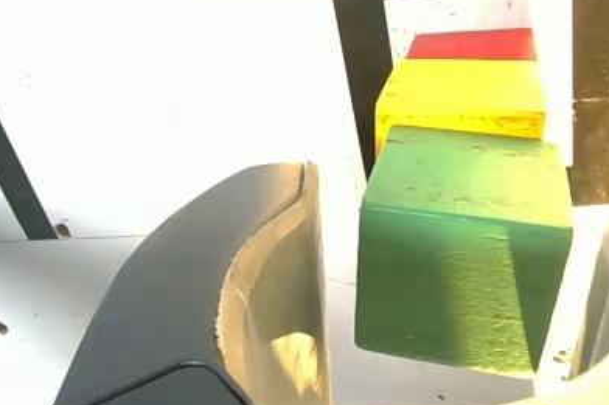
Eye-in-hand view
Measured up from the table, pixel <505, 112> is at 3in.
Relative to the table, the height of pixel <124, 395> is 7in.
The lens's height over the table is 9in.
